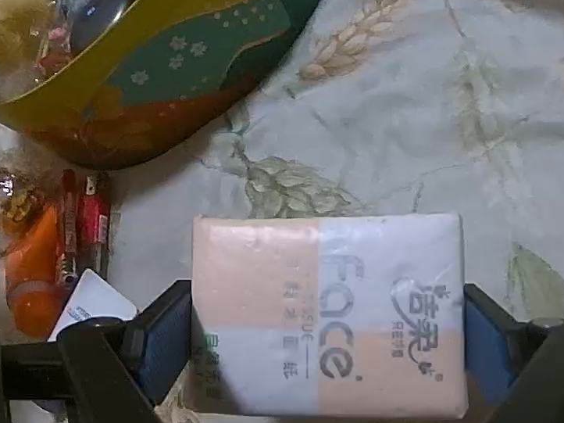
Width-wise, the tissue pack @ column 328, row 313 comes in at 61 mm.
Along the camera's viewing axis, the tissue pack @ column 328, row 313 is 127 mm out.
